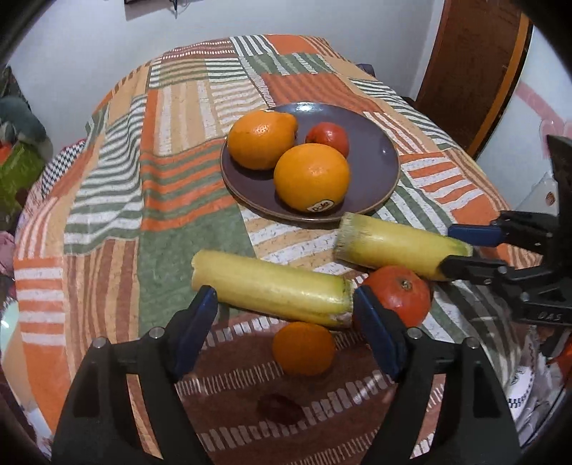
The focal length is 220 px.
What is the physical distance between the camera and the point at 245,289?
0.130 m

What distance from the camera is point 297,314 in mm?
124

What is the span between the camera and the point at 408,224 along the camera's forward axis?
181mm

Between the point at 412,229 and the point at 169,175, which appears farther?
the point at 169,175

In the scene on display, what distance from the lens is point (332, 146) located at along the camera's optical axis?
195 millimetres

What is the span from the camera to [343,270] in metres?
0.159

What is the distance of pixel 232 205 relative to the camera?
198 millimetres

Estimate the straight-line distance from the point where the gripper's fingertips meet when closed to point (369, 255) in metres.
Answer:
0.062

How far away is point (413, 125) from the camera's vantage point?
0.290 meters

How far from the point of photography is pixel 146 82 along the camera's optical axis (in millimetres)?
286

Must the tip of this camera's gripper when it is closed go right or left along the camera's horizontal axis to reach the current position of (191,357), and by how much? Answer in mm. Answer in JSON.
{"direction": "left", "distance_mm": 37}

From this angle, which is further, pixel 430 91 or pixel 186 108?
pixel 430 91

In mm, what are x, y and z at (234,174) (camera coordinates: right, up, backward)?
(-51, 56, -210)

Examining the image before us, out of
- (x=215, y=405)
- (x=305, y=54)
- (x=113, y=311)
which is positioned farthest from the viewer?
(x=305, y=54)

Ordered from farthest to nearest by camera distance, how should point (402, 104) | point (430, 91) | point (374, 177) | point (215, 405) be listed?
1. point (430, 91)
2. point (402, 104)
3. point (374, 177)
4. point (215, 405)

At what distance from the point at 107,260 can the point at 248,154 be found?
0.167m

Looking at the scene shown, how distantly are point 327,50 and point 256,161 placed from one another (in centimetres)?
54.6

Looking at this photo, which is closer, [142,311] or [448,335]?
[448,335]

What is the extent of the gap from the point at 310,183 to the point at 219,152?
0.448ft

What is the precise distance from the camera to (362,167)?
219 millimetres

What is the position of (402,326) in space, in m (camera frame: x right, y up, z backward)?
(0.047, -0.039, -0.074)

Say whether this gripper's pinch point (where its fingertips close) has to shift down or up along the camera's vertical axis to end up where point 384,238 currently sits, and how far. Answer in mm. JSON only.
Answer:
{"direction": "up", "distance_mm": 29}

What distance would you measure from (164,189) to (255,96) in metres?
0.215

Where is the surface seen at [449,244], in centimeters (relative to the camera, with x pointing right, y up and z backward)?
(12.3, -1.0, -13.2)

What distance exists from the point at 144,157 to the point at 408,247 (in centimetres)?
28.4

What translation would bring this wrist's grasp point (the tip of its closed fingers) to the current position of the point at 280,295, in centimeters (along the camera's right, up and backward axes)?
(-0.4, -0.3, 0.4)

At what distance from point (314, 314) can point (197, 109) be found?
331mm
